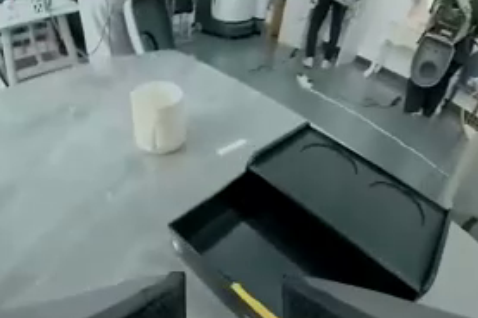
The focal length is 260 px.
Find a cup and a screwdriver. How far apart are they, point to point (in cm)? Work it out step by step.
Cup: pixel (157, 120), depth ≈ 38.1 cm
Screwdriver: pixel (256, 310), depth ≈ 19.8 cm
Offset across the image ≈ 22.2 cm
Depth offset = 38.1 - 19.8 = 18.3 cm
Total distance = sqrt(offset across the image^2 + depth offset^2) = sqrt(22.2^2 + 18.3^2) = 28.8 cm
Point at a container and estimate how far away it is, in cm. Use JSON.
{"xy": [359, 215], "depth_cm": 28.2}
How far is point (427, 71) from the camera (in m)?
2.03
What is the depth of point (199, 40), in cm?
336.9
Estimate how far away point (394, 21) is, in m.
2.73
